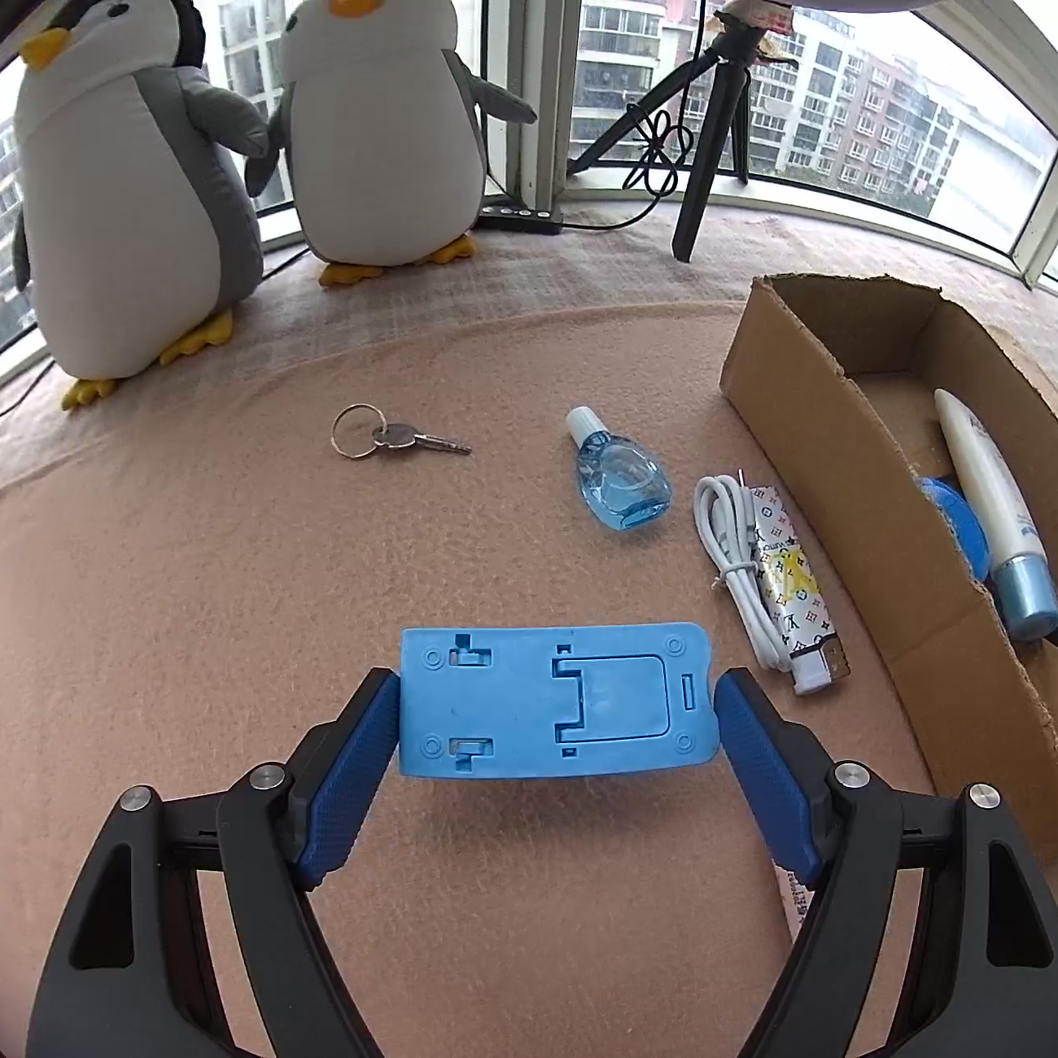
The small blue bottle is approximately 2.7 centimetres in width.
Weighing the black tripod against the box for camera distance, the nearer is the box.
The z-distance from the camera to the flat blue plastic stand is 10.9 centimetres.
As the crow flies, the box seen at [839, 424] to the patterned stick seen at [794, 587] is 5.9 centimetres.
